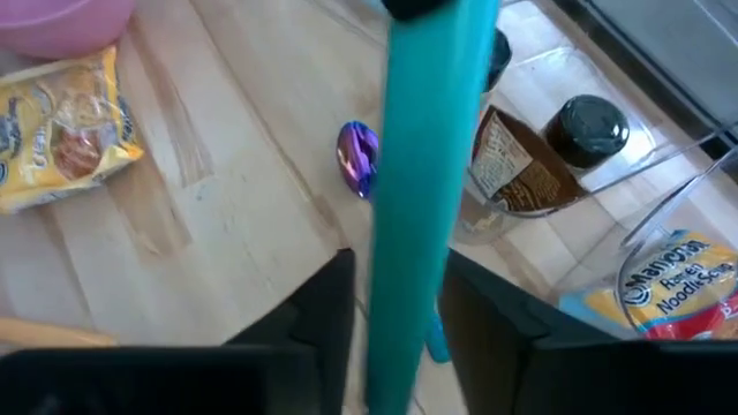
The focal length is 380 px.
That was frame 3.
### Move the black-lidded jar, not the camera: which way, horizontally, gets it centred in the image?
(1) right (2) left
(2) left

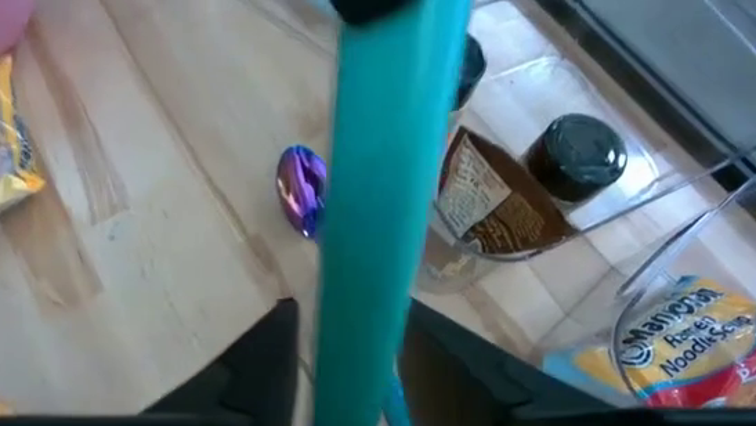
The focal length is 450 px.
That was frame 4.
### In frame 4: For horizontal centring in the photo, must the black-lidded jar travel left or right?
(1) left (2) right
(1) left

